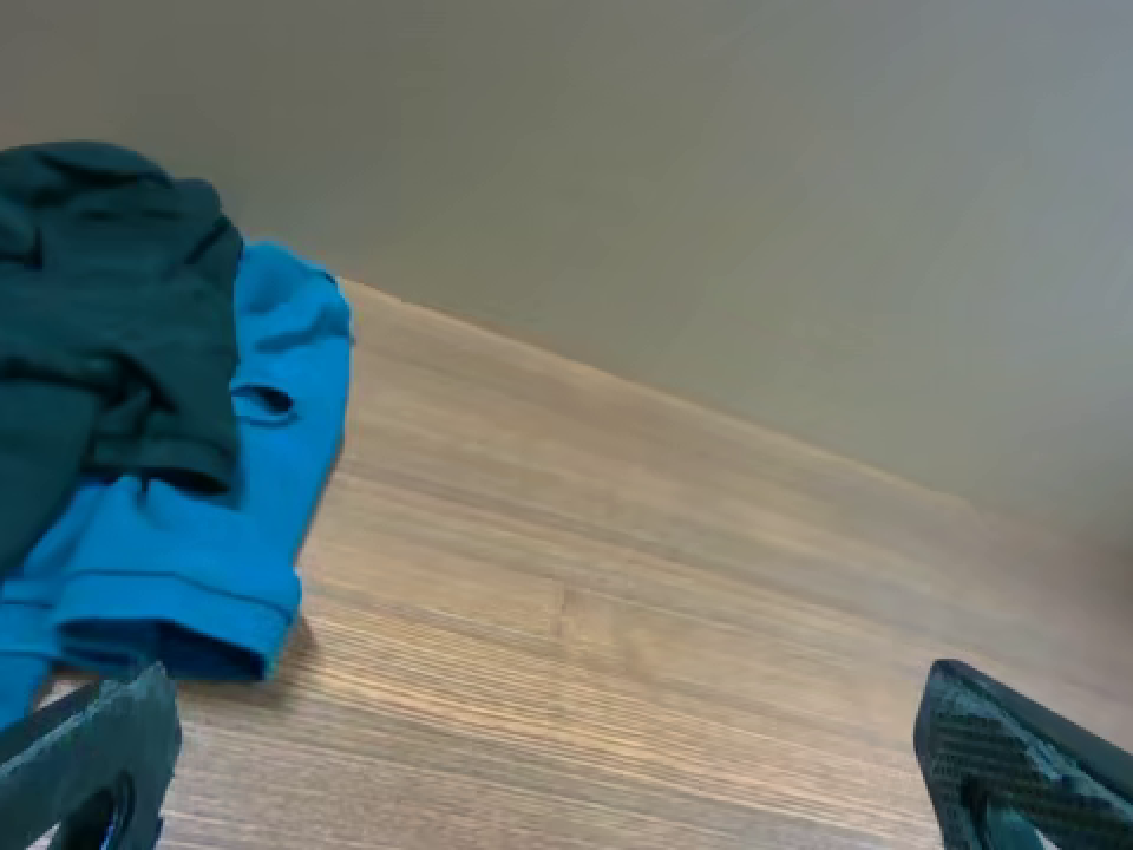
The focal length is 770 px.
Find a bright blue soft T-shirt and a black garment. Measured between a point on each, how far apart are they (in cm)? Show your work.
Bright blue soft T-shirt: pixel (156, 579), depth ~ 26.7 cm
Black garment: pixel (20, 345), depth ~ 32.0 cm
Offset in the image plane ~ 12.3 cm
Depth offset = 32.0 - 26.7 = 5.3 cm
Total distance = sqrt(offset in the image plane**2 + depth offset**2) = sqrt(12.3**2 + 5.3**2) = 13.4 cm
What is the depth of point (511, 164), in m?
0.55
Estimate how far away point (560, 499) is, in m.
0.46
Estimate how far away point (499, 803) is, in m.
0.28
